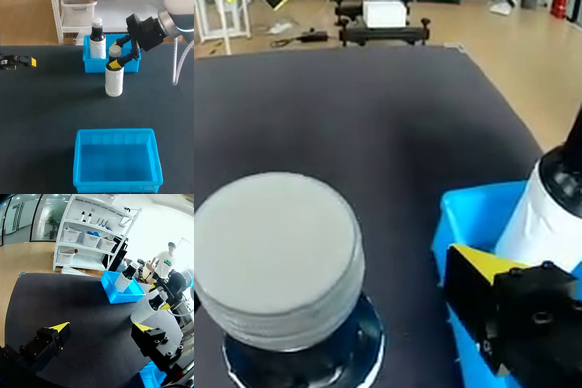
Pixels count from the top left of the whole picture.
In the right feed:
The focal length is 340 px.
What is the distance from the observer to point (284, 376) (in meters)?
0.088

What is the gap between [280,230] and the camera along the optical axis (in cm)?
6.5

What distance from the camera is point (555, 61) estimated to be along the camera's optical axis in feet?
7.996

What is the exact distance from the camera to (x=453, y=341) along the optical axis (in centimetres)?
24.5

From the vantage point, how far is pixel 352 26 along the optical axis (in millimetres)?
2228

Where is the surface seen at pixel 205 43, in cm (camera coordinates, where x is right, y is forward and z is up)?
(-150.0, 225.9, 121.8)

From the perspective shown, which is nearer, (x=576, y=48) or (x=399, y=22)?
(x=399, y=22)

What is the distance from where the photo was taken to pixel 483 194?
256mm

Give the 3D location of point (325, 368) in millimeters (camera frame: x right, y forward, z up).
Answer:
(-17, 92, -55)

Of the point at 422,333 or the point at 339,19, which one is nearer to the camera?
the point at 422,333

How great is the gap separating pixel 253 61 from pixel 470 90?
1.250 ft

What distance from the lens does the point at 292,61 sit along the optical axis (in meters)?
0.530

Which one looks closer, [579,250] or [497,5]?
[579,250]

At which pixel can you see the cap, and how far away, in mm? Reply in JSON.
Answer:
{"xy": [275, 257], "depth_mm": 61}

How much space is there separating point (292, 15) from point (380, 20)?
44.59 inches

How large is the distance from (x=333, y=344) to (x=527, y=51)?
2971 mm

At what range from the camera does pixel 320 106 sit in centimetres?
44.2

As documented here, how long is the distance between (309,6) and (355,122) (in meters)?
3.140
